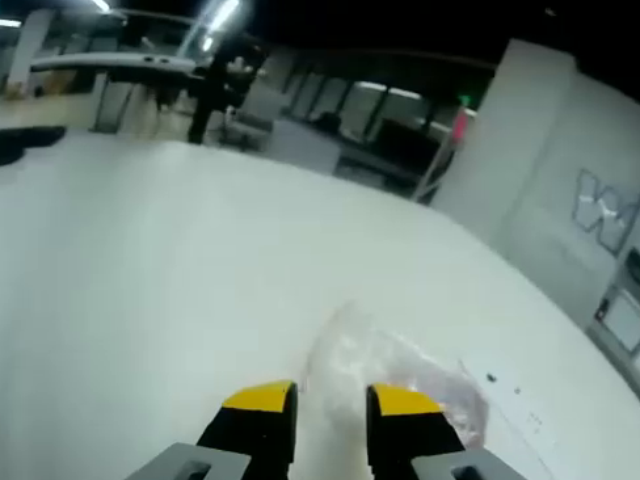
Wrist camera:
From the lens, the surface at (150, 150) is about 33 cm away.
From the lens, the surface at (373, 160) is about 205 cm away.
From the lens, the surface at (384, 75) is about 317 cm away.
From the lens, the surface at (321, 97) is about 381 cm away.
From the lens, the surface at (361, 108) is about 351 cm away.
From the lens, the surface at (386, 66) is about 313 cm away.
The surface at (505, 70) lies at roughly 175 cm from the camera.
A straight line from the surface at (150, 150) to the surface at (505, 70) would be 279 cm long.
